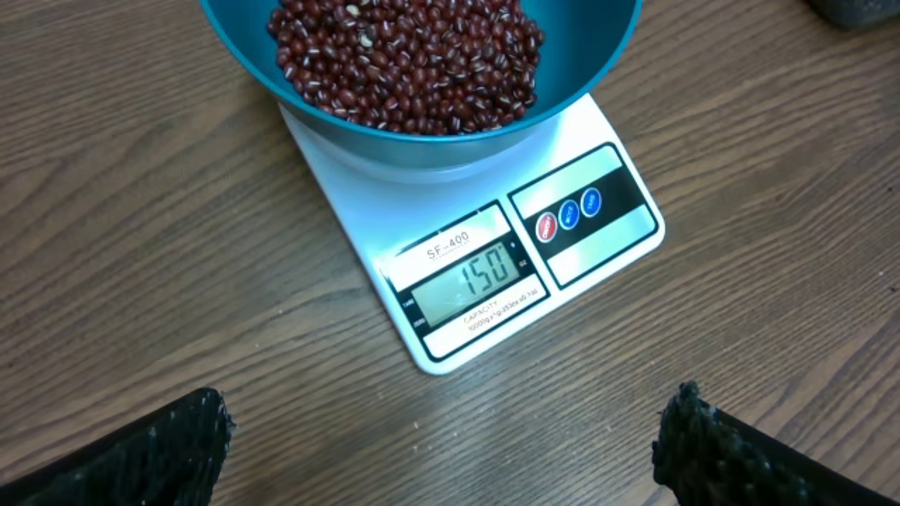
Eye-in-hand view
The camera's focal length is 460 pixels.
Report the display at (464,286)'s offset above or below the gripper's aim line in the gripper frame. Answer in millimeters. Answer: 39 mm down
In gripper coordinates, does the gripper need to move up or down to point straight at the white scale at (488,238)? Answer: down
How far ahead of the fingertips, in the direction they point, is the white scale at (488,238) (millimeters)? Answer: 137 mm
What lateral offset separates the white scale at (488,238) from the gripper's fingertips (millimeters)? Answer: 18 mm to the right
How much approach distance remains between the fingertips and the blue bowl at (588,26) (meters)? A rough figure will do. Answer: 0.16 m
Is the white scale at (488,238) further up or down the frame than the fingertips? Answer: up
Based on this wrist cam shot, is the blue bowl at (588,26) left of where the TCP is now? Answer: no
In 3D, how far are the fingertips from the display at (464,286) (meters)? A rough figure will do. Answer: 0.13 m
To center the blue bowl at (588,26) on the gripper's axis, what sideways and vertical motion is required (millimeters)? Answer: 61 mm to the right and 75 mm up
